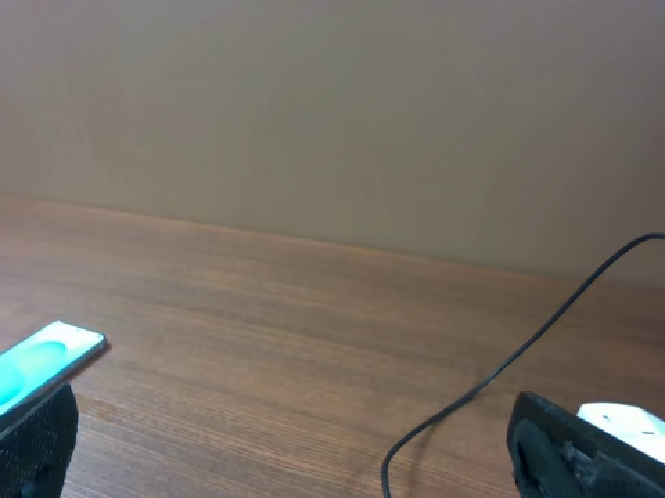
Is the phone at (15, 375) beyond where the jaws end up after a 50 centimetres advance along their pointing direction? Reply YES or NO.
NO.
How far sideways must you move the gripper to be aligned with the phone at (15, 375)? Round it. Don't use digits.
Left: twenty-three centimetres.
